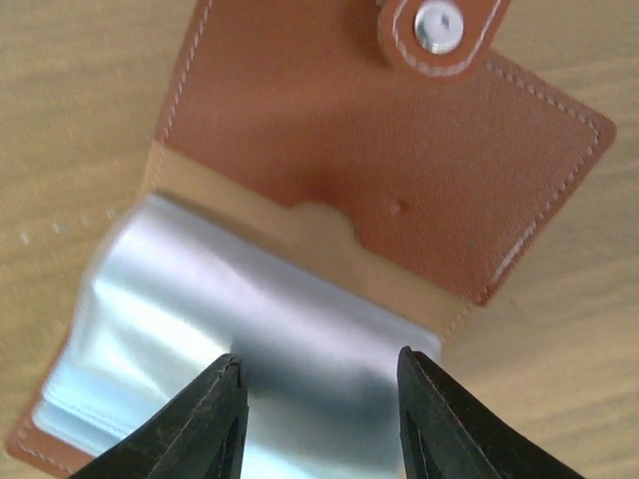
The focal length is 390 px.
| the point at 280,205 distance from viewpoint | 120 millimetres. |
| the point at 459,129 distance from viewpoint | 119 millimetres. |
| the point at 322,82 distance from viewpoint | 117 millimetres. |
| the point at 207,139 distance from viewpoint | 118 millimetres. |
